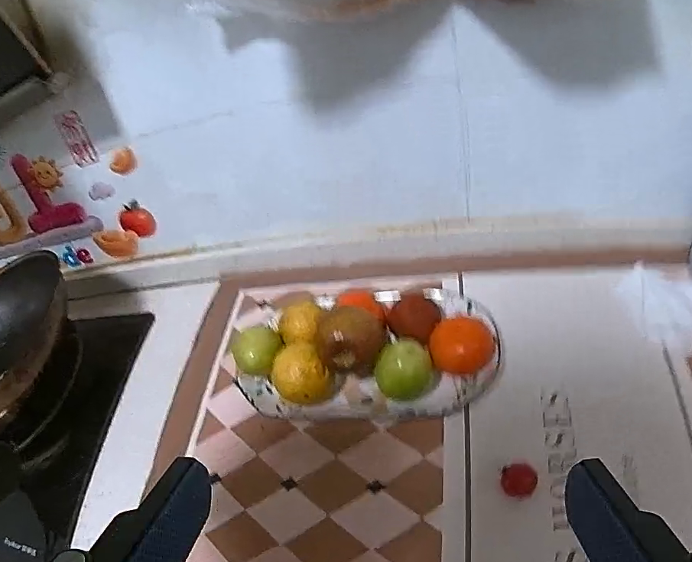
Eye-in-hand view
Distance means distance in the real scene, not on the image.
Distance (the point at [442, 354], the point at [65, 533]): 45.9 centimeters
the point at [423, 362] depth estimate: 41.1 centimeters
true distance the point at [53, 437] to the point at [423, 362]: 46.8 centimeters
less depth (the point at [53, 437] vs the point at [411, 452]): the point at [411, 452]
